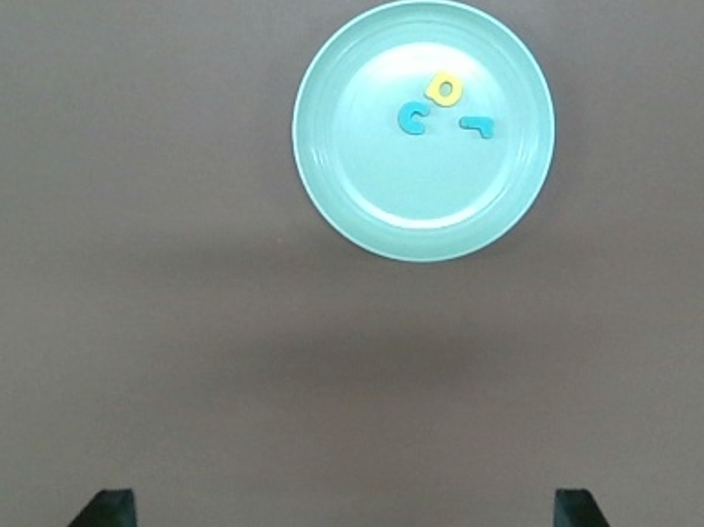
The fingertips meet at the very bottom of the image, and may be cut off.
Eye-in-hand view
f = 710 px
gripper move toward the pale mint-green round plate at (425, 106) ... right: 3.5 centimeters, up: 12.9 centimeters, forward: 39.4 centimeters
